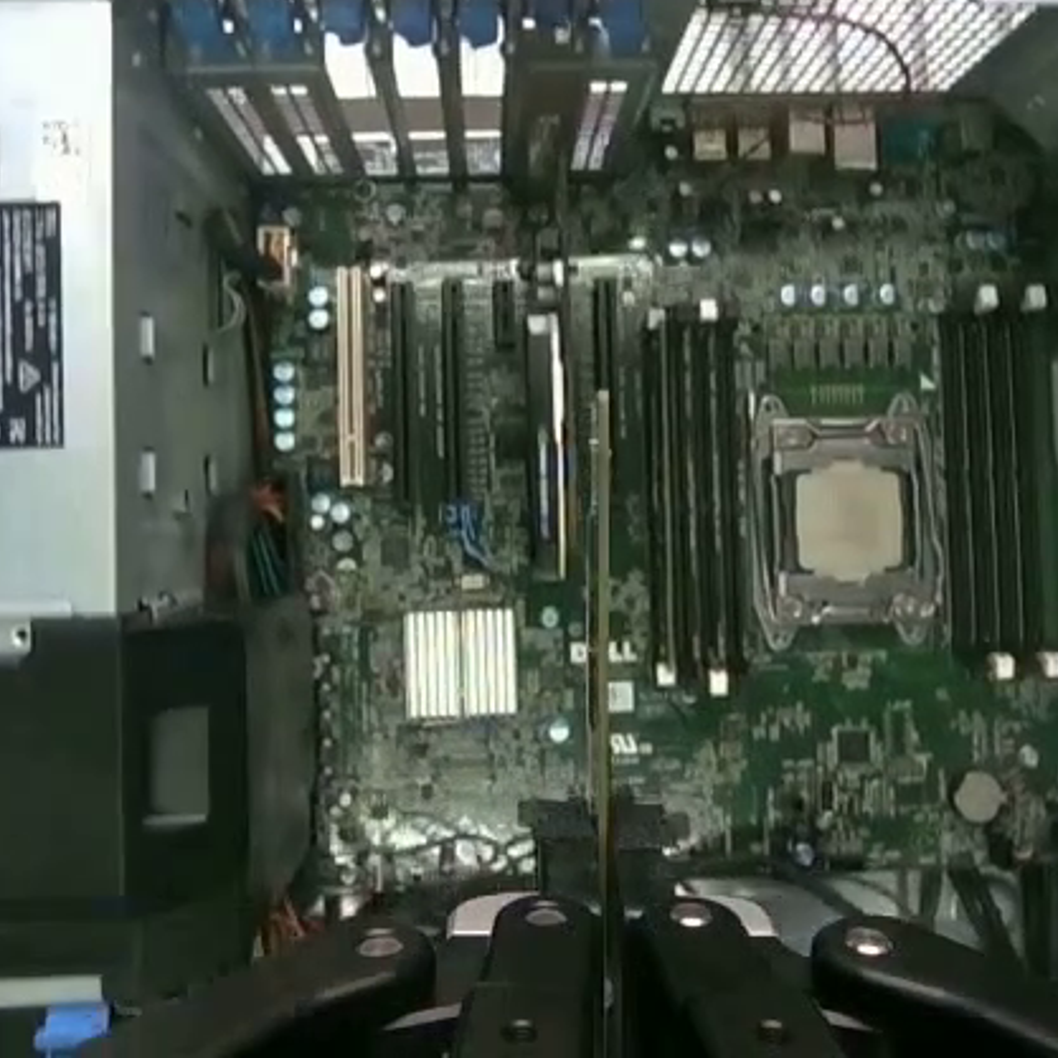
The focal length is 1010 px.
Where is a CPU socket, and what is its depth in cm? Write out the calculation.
Position in the image: (846, 531)
Edges: (841, 419), (849, 622)
Span in pixels = sqrt((849 - 841)**2 + (622 - 419)**2) = 203 px
Physical span ~ 8.2 cm
Depth = focal length * physical span / span in pixels = 1010 * 8.2 / 203 = 40.8 cm
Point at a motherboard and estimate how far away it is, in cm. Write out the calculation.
Position in the image: (818, 620)
Edges: (295, 537), (1051, 478)
Span in pixels = sqrt((1051 - 295)**2 + (537 - 478)**2) = 758 px
Physical span ~ 31.0 cm
Depth = focal length * physical span / span in pixels = 1010 * 31.0 / 758 = 41.3 cm
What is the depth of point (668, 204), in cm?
41.4
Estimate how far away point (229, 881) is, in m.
0.28
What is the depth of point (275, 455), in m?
0.40
